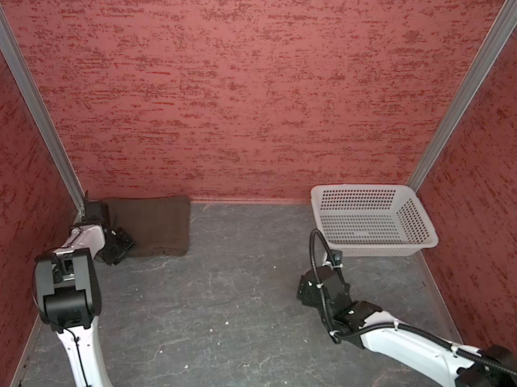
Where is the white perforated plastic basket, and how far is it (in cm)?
(383, 220), 117.9 cm
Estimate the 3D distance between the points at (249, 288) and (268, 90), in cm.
57.2
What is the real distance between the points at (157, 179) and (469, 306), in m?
1.042
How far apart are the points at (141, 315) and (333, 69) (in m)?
0.853
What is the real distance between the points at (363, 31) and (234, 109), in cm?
37.4
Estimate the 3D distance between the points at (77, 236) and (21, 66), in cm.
52.7
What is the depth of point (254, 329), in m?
0.930
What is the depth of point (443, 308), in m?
1.027
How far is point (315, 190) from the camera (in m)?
1.140
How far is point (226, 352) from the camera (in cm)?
88.7
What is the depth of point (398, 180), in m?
1.199
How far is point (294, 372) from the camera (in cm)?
85.6
